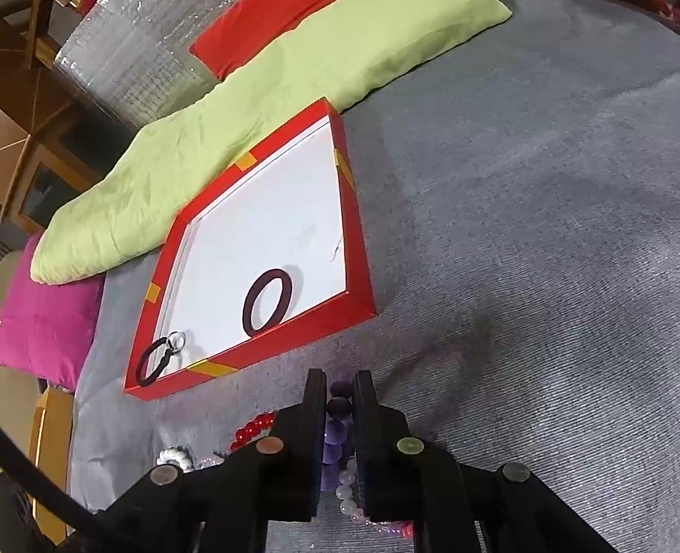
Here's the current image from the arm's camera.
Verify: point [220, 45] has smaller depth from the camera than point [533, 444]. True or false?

false

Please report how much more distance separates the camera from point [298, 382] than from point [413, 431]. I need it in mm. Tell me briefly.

Point [298, 382] is 55mm farther back.

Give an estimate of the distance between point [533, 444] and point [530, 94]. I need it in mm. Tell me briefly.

Approximately 249mm.

